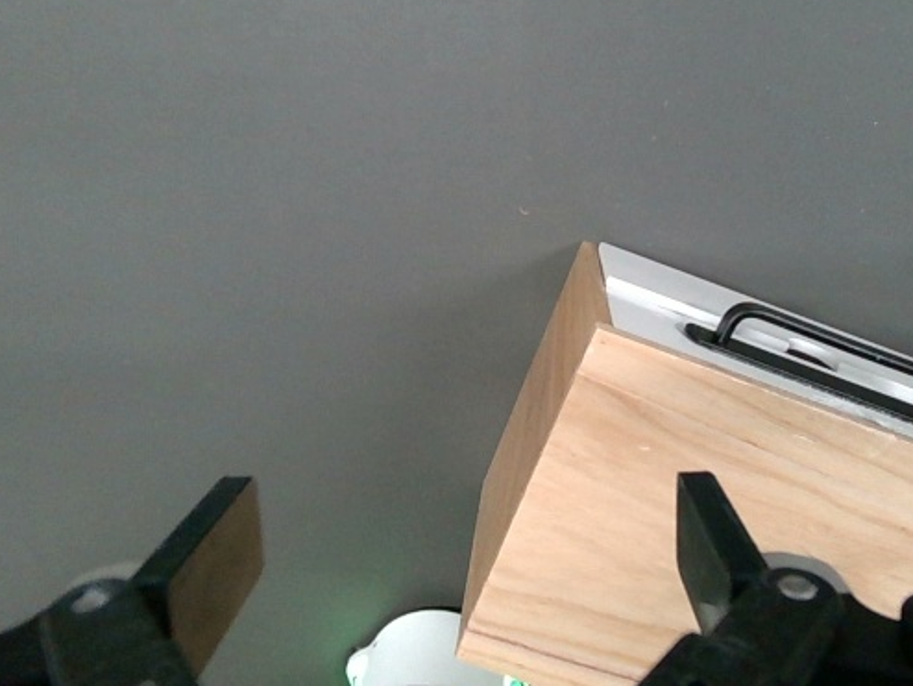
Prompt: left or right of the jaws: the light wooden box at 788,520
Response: Right

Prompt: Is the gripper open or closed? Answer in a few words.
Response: It is open.

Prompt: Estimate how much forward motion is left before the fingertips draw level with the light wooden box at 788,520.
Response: 259 millimetres

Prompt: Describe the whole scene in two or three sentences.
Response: A light wooden box-like object with a whitish side and a black handle sits at the right against a plain grey surface. Part of a rounded white object with a green glow beside it shows at the bottom edge. Two dark gripper fingers reach in from the lower left and lower right.

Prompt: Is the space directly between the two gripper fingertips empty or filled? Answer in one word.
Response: Empty

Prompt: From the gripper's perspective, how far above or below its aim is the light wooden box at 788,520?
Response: 125 millimetres down

